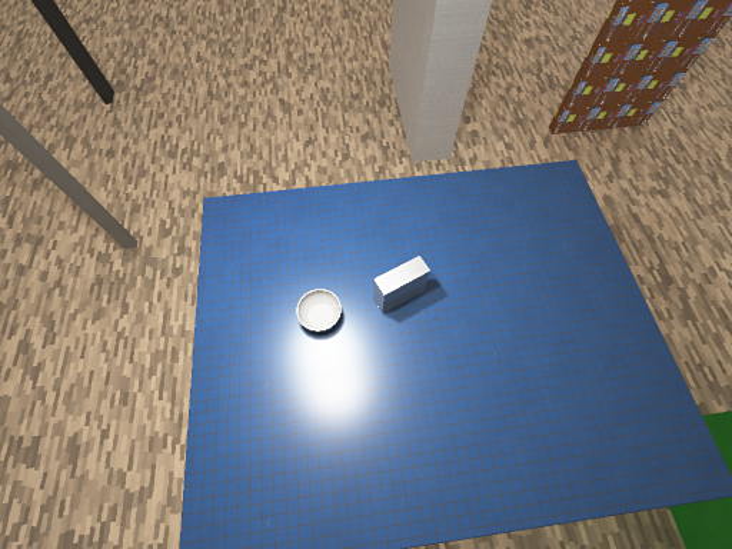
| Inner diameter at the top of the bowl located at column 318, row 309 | 9 cm |
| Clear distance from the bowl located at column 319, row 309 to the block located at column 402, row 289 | 7 cm |
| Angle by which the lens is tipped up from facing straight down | 27 degrees |
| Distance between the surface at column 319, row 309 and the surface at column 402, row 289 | 19 cm |
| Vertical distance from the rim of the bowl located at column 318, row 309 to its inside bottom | 3 cm |
